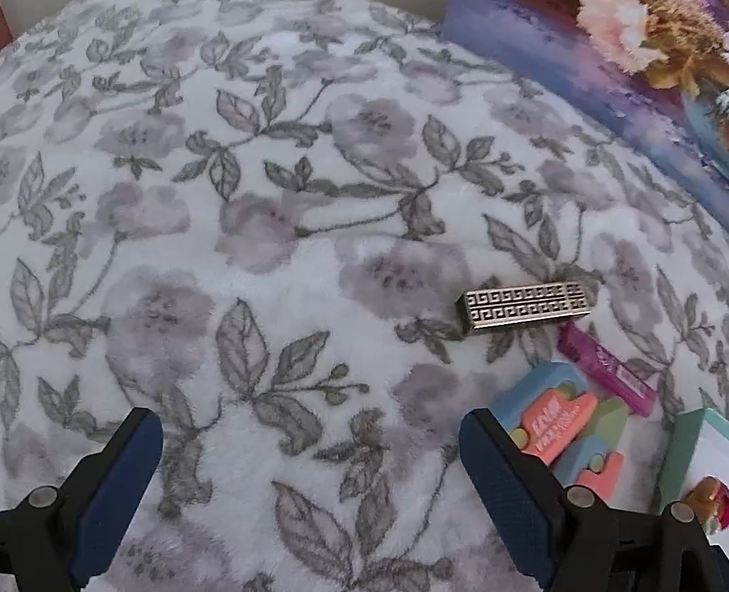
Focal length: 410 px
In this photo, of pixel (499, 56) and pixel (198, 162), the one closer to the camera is pixel (198, 162).
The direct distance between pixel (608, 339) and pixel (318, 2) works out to 41cm.
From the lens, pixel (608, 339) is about 22cm away.
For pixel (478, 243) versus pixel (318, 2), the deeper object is pixel (318, 2).
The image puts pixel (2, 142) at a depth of 24cm.
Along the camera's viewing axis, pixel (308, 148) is 26cm out.
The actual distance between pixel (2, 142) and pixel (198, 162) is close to 22cm.
